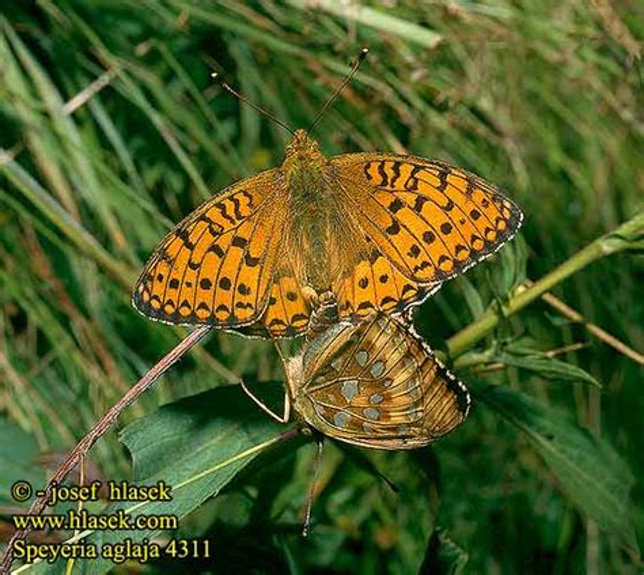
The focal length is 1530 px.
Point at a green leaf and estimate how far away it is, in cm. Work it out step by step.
Position in the image: (571, 458)
Endpoints: (470, 382), (636, 540)
Size in the image = √((636 - 470)² + (540 - 382)²) = 229 px
Real size ≈ 3.4 cm
Depth = focal length × real size / size in the image = 1530 × 3.4 / 229 = 22.7 cm
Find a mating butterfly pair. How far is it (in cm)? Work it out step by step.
Position in the image: (348, 261)
Endpoints: (163, 239), (421, 299)
Size in the image = √((421 - 163)² + (299 - 239)²) = 265 px
Real size ≈ 3.9 cm
Depth = focal length × real size / size in the image = 1530 × 3.9 / 265 = 22.5 cm
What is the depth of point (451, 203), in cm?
22.5
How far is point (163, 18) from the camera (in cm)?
31.5
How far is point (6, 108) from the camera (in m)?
0.30
